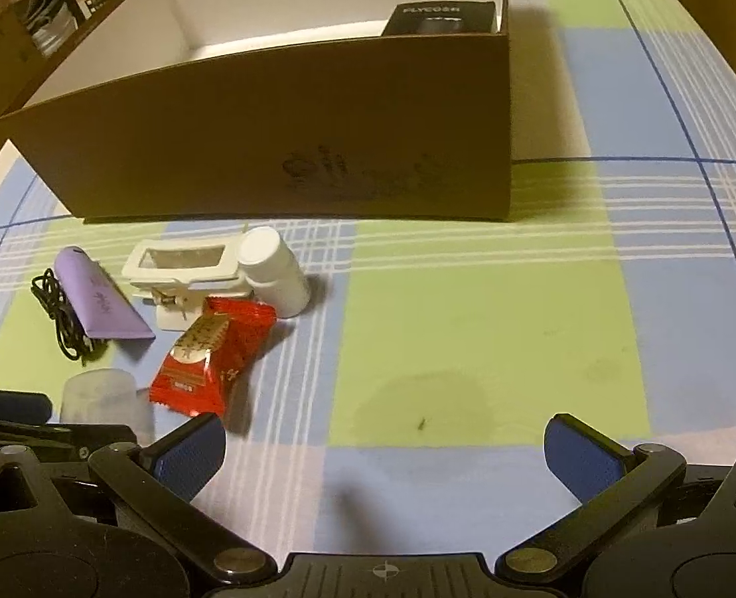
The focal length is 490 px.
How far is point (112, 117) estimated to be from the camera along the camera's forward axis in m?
0.249

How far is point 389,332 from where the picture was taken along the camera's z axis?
0.249 m

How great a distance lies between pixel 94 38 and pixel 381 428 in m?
0.392

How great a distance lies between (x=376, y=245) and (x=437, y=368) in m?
0.084

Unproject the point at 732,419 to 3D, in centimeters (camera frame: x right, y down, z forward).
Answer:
(16.9, 5.6, 18.0)

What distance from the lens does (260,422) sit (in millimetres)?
237

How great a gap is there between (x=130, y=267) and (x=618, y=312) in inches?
10.98

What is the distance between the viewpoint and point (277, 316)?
0.265 metres

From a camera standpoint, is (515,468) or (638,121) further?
(638,121)

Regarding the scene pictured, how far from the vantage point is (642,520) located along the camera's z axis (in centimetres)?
6.7

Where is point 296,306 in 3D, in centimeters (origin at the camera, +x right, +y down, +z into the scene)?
(-3.7, 0.4, 26.0)

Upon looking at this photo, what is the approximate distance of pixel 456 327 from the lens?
24.3cm

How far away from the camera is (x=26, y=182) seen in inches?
16.74

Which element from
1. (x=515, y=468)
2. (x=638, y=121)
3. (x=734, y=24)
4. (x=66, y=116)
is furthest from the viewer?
(x=734, y=24)

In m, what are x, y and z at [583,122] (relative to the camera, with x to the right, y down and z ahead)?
(0.144, -0.119, 0.296)

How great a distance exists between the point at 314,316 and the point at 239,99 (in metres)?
0.119

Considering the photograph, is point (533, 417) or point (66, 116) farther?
point (66, 116)

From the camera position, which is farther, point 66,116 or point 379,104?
point 66,116

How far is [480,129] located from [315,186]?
0.102 m

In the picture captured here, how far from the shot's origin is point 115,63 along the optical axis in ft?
1.213

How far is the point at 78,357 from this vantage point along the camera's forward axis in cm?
27.6

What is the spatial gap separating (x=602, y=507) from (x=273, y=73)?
21.2 centimetres

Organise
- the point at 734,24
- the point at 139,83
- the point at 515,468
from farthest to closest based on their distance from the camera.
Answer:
the point at 734,24 > the point at 139,83 > the point at 515,468
